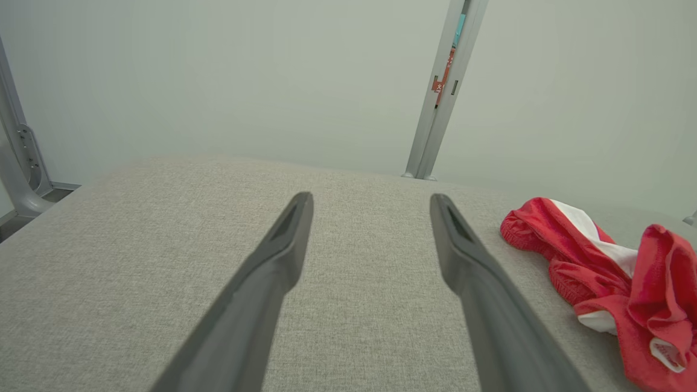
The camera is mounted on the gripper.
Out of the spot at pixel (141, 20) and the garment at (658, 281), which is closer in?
The garment at (658, 281).
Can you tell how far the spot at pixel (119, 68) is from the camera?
66.7 cm.
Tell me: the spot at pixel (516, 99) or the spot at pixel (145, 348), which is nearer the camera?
The spot at pixel (145, 348).
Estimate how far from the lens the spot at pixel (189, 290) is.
24.3 cm.
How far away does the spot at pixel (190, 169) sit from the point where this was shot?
41.5 cm.
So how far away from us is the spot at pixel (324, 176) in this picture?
44.0 cm.
